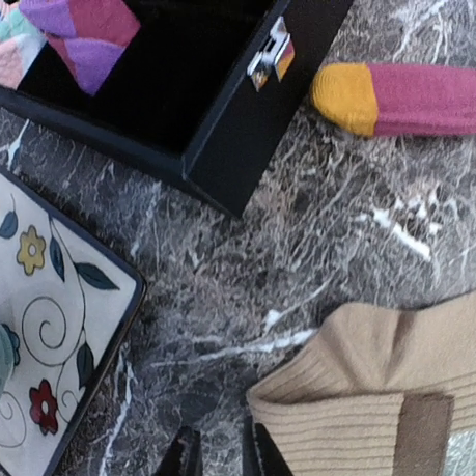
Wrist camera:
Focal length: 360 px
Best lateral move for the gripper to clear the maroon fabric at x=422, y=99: left.
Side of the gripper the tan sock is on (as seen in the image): right
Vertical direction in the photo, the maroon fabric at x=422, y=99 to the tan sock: down.
